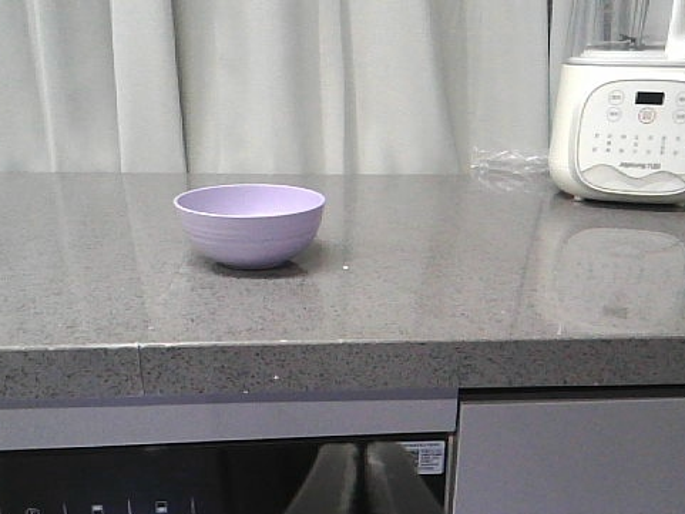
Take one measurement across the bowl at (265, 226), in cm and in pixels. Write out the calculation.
Actual span ~ 11.5 cm
Edge pixels: (182, 226), (318, 226)
Apparent span = 318 - 182 = 136 px
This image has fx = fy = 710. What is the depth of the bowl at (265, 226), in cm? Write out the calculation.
Distance = focal length * actual span / apparent span = 710 * 11.5 / 136 = 60.0 cm
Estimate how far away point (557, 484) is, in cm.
57.4
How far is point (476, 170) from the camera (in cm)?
111.3
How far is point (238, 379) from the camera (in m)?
0.496
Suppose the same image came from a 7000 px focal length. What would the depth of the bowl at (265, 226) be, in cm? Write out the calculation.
Distance = focal length * actual span / apparent span = 7000 * 11.5 / 136 = 591.9 cm
